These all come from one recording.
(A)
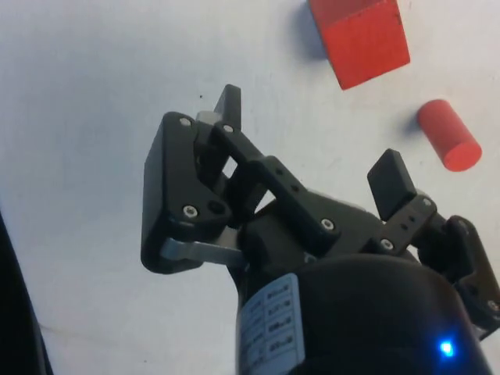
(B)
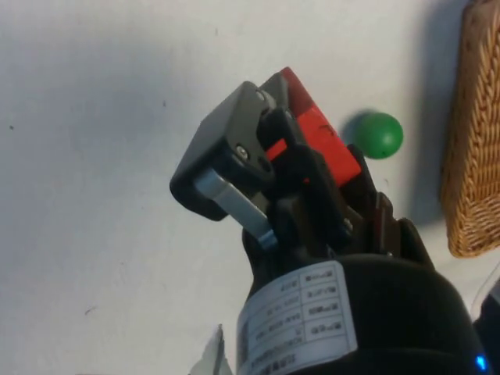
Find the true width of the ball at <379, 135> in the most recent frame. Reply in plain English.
4.2 centimeters, roughly.
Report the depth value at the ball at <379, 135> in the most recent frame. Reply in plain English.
The camera is 42.6 centimeters from the ball at <379, 135> in the most recent frame.
